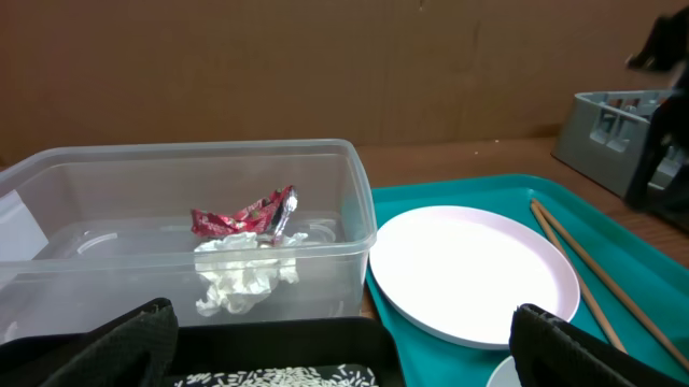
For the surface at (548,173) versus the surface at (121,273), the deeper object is the surface at (548,173).
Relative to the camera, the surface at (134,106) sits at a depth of 53.7 cm.
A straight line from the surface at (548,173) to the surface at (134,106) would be 65.2 cm long.
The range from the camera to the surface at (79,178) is 35.1 cm.
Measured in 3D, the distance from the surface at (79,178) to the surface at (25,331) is 17.1 cm.
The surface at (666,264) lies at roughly 34.0 cm from the camera.
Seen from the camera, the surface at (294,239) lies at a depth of 30.7 cm.
